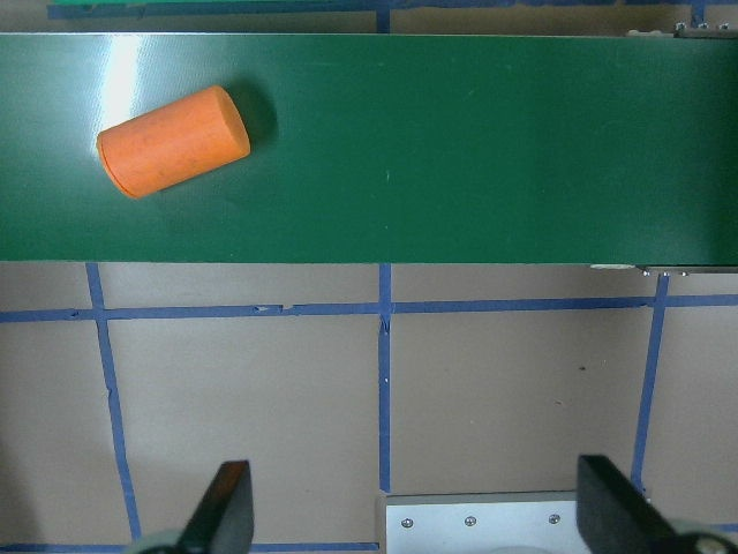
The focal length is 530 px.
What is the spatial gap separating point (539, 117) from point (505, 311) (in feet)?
0.572

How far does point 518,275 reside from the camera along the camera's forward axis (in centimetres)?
45.2

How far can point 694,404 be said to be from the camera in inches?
19.20

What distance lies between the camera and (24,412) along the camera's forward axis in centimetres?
48.3

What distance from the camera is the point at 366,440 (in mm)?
494

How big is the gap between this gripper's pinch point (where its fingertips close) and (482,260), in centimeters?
23.1

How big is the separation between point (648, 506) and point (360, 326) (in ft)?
1.158

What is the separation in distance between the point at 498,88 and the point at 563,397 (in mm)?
286

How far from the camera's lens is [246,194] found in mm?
361

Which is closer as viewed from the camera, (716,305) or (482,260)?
(482,260)

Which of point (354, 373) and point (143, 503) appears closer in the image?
point (354, 373)

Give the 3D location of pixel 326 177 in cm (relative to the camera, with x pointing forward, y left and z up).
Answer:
(35.8, 3.3, 6.5)

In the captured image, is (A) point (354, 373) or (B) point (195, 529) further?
(A) point (354, 373)

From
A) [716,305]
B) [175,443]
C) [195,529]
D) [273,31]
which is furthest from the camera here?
[175,443]

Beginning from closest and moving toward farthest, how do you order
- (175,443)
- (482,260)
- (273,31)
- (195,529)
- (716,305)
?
1. (195,529)
2. (482,260)
3. (273,31)
4. (716,305)
5. (175,443)

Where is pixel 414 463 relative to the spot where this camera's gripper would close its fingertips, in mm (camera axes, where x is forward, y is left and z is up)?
(342, -26, -119)

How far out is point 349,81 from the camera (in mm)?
344

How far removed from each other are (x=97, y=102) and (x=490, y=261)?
28.3 centimetres

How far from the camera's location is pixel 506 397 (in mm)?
484

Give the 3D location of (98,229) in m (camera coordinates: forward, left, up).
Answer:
(0.366, 0.191, 0.030)

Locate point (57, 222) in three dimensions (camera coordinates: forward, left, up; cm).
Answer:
(36.4, 21.9, 3.5)

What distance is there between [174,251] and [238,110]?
106 mm

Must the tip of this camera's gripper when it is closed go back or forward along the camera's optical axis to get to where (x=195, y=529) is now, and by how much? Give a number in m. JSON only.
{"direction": "back", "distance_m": 0.048}

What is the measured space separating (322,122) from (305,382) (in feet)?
0.774

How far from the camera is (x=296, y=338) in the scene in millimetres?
466

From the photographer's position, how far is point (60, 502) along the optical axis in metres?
0.511

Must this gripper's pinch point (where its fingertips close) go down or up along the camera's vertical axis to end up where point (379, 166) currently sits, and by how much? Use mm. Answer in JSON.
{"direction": "up", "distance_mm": 131}
